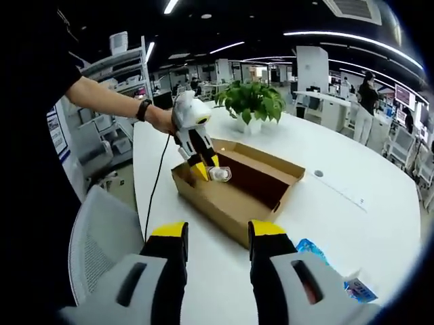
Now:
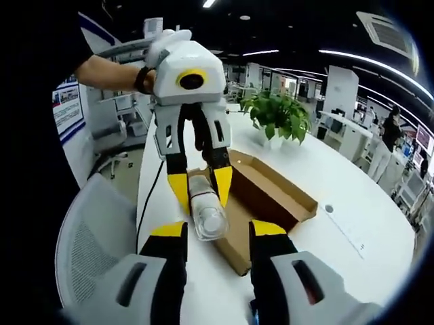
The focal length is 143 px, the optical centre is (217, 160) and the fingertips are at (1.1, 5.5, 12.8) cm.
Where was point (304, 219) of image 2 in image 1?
[294, 182]
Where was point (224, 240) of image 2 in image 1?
[225, 217]
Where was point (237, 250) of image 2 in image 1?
[240, 223]
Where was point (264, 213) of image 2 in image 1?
[257, 188]
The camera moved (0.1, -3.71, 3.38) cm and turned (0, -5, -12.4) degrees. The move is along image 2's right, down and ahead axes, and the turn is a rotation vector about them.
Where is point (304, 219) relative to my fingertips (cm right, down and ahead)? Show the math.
Match in image 1: (294, 182)
Lens distortion: too large to triangulate
Depth by eye ≈ 27.1 cm
Right of the camera ≈ 20.5 cm
Down from the camera ≈ 13.9 cm
Offset = (right, down, depth) - fingertips = (20.5, 13.9, 27.1) - (1.1, 5.5, 12.8) = (19.4, 8.4, 14.3) cm
Is that point where the fingertips would close? no
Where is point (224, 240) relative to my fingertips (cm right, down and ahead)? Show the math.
Match in image 1: (225, 217)
Lens distortion: too large to triangulate
Depth by eye ≈ 24.8 cm
Right of the camera ≈ 1.2 cm
Down from the camera ≈ 15.8 cm
Offset = (right, down, depth) - fingertips = (1.2, 15.8, 24.8) - (1.1, 5.5, 12.8) = (0.1, 10.3, 12.0) cm
Is that point where the fingertips would close? no
